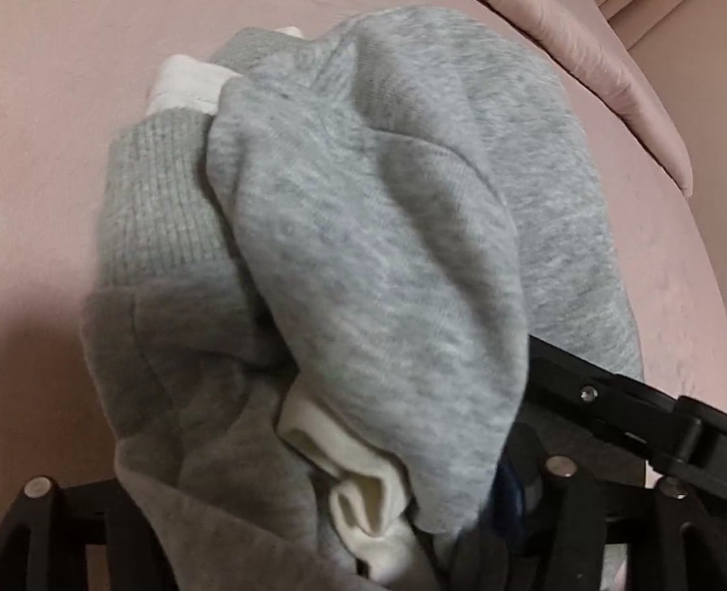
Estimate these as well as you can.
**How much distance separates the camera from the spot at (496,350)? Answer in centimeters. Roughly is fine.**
8 cm

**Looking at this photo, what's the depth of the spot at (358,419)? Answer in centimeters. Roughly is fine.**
7 cm

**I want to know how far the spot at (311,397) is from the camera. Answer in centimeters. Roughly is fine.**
7 cm

